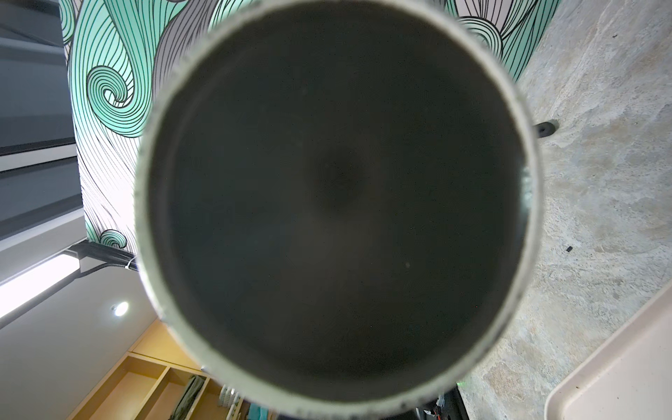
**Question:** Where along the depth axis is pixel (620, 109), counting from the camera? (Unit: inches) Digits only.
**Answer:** 10.7

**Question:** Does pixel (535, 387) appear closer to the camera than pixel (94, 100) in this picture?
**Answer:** Yes.

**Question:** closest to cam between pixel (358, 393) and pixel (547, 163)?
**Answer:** pixel (358, 393)

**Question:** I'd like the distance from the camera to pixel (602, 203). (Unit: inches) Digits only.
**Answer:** 10.3

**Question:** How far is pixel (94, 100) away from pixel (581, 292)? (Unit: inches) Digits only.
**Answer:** 37.6

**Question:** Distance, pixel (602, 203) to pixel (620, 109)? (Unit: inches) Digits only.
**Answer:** 4.3

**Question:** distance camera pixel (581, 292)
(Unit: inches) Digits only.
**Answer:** 10.0

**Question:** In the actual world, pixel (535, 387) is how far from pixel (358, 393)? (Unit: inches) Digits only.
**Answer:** 13.0

